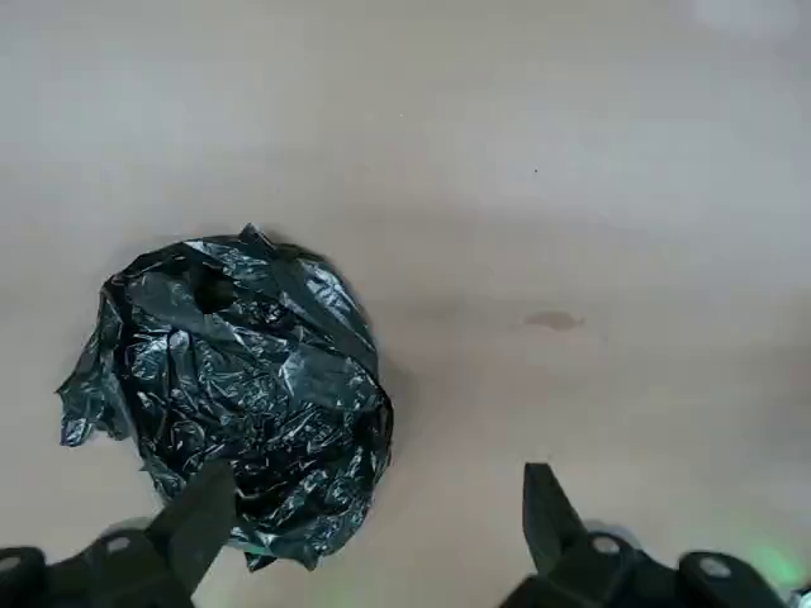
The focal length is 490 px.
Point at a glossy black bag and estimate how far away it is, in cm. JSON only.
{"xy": [280, 367], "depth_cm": 45.8}
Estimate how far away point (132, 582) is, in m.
0.081
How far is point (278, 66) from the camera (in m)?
0.497
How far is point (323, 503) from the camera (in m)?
0.580
